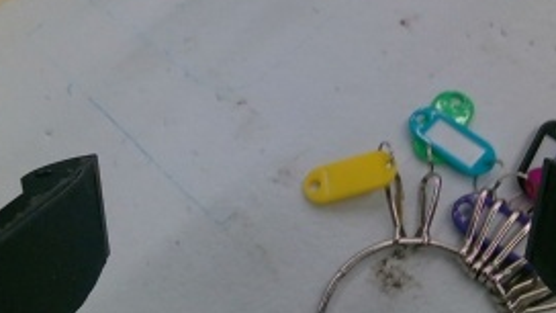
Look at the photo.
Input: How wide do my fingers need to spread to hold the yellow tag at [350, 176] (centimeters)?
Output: 2.0
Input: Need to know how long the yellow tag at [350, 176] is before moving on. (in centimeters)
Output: 4.8
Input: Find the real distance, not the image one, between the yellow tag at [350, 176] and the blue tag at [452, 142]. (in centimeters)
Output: 5.8
